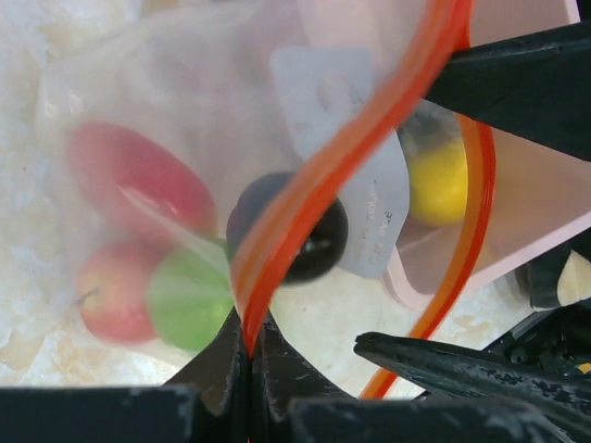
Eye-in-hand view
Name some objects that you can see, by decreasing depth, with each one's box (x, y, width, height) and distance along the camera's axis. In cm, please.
1. yellow lemon: [407, 139, 61, 88], 36.6 cm
2. red apple: [67, 122, 150, 122], 33.3 cm
3. red apple: [76, 242, 88, 102], 33.0 cm

